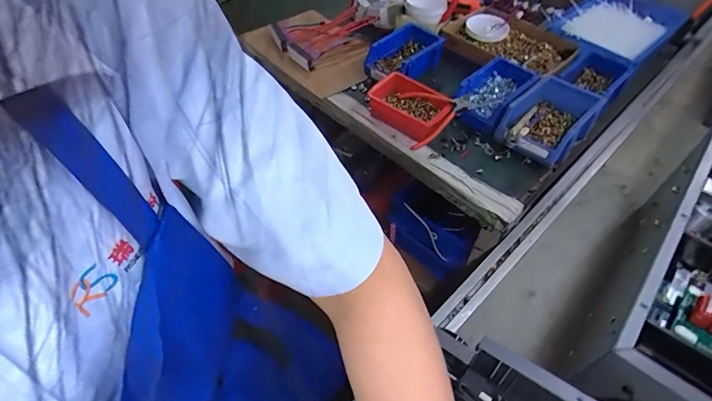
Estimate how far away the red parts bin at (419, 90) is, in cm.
82.5
